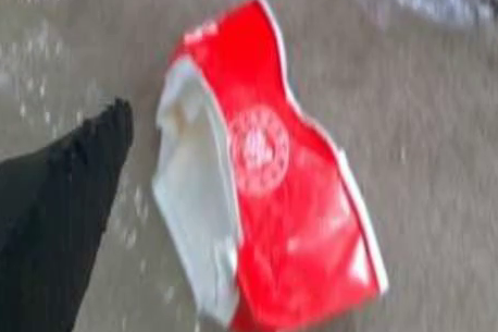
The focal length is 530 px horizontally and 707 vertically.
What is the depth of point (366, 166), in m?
0.347
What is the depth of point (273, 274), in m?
0.274
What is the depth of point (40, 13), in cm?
33.6
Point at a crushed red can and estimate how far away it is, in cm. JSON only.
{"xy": [258, 195], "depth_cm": 28.5}
